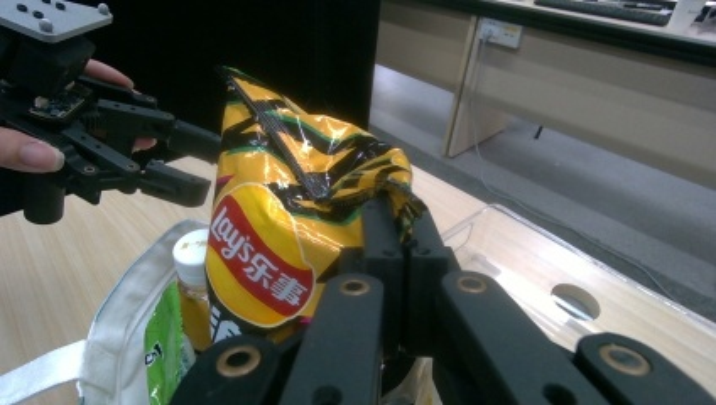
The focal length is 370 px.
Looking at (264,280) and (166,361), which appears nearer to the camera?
(264,280)

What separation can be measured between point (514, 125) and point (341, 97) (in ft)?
4.022

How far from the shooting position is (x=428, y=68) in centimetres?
175.1

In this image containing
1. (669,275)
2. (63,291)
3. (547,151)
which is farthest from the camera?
(547,151)

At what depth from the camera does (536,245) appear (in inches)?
18.52

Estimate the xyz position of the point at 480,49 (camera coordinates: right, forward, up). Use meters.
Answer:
(0.518, 1.547, 0.650)

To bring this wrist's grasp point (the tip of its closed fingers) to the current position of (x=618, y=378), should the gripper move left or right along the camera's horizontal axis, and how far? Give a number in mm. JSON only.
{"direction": "right", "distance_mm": 27}

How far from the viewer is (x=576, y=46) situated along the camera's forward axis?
1303mm

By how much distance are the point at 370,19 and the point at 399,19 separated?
0.505m

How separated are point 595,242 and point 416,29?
47.51 inches

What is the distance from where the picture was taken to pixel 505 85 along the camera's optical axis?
5.050 ft

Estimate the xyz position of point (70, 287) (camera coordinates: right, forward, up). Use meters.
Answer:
(-0.294, 0.372, -0.086)

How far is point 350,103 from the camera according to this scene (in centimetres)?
156.9

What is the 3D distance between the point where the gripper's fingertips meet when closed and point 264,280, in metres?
0.044

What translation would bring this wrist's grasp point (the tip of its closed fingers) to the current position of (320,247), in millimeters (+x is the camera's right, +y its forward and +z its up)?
(-20, 0, -7)

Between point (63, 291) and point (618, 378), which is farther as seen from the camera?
point (63, 291)

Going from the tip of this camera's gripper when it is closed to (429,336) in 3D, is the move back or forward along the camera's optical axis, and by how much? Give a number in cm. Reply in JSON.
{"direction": "back", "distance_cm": 3.1}

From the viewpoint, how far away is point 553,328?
372mm

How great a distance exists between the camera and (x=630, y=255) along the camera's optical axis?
141.6 cm

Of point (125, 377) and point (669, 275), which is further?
point (669, 275)

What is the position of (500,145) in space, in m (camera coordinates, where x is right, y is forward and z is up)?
(0.795, 2.041, 0.320)

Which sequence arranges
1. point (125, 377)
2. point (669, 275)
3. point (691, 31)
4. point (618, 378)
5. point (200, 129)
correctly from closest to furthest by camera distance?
point (618, 378)
point (125, 377)
point (200, 129)
point (691, 31)
point (669, 275)

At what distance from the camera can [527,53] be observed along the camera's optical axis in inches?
56.12

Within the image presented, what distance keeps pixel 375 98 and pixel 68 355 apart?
2366 mm

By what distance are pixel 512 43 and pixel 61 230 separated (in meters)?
1.541

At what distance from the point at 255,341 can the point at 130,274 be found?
231 mm

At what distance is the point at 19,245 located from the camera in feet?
1.350
